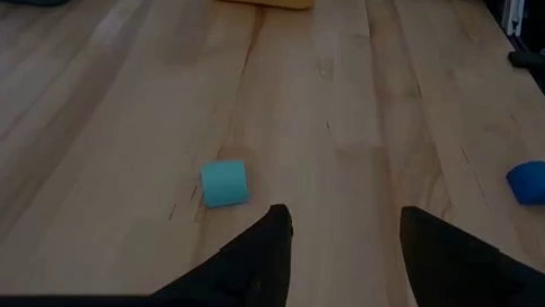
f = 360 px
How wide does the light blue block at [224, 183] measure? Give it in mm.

Probably around 30 millimetres.

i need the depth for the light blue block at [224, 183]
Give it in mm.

I'd say 249 millimetres.

